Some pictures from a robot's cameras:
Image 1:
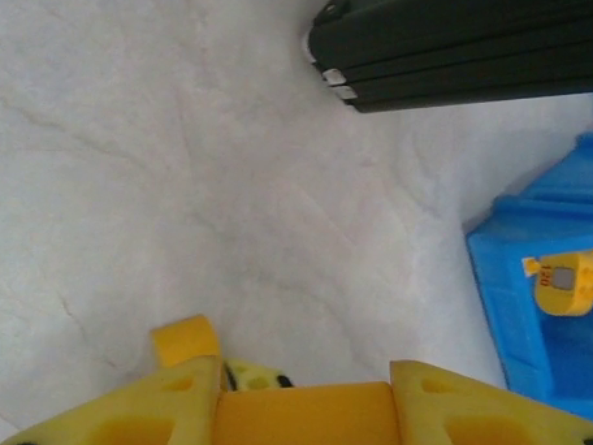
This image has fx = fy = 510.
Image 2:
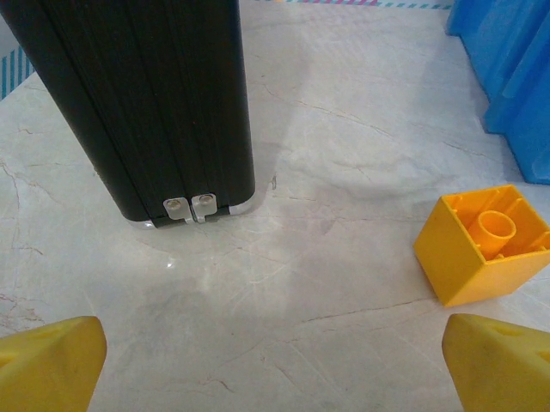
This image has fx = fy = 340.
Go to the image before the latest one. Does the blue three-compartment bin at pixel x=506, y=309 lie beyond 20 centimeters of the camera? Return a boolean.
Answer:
True
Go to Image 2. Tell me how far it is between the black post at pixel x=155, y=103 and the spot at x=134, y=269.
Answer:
8.8 centimeters
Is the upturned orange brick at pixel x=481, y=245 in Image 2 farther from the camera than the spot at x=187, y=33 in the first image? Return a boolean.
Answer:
False
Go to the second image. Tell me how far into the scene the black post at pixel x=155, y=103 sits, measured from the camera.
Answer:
11.0 centimeters
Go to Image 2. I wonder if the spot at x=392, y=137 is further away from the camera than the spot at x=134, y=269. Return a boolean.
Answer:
True
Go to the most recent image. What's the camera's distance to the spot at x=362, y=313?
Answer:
14.7 centimeters
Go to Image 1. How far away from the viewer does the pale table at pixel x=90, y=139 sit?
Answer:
25.7 centimeters
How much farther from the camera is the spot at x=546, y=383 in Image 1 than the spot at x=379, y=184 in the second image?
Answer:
20.9 centimeters
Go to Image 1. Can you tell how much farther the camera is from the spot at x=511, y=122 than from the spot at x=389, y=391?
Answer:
34.9 centimeters
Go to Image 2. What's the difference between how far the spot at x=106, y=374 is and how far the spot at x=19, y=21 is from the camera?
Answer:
4.7 centimeters
